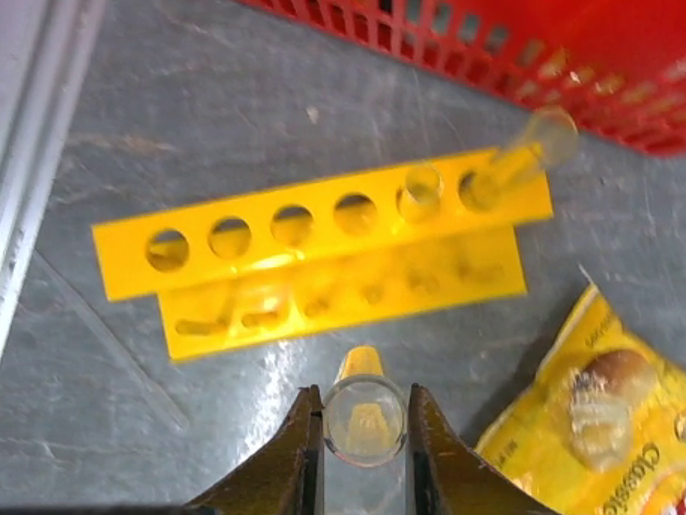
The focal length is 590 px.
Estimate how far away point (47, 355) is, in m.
0.382
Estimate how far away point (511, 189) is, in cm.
29.4
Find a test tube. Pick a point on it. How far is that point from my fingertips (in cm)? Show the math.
Where the fingertips would meet: pixel (370, 406), depth ≈ 14.9 cm
Test tube: pixel (418, 200), depth ≈ 29.5 cm
Forward = object depth - fingertip depth = 29.5 - 14.9 = 14.6 cm
Right of the fingertips ≈ 2.2 cm
Down from the fingertips ≈ -8.4 cm
Distance = √(forward² + right² + down²) = √(14.6² + 2.2² + (-8.4)²) = 17.0 cm
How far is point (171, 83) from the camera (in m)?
0.380
